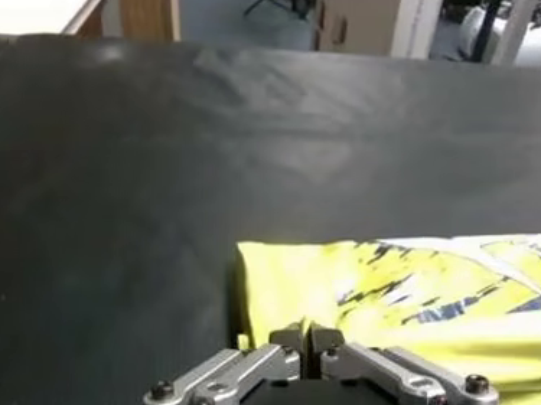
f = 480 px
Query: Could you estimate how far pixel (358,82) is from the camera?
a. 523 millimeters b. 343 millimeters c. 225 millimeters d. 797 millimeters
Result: a
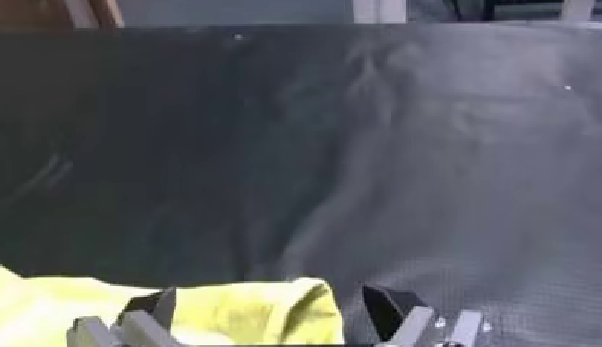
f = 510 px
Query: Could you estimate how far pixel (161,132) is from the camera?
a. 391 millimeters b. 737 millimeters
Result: a
